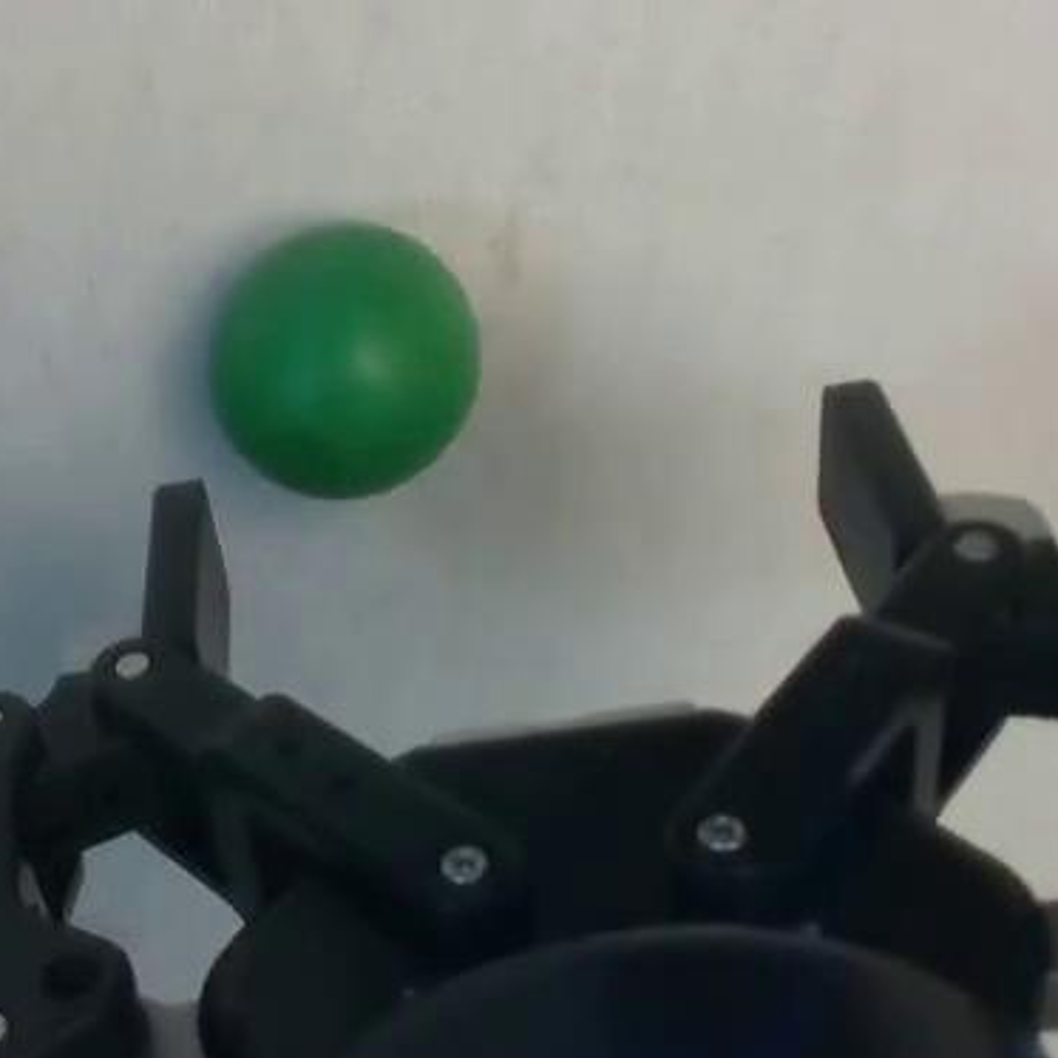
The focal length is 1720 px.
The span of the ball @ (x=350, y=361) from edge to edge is 4 cm.
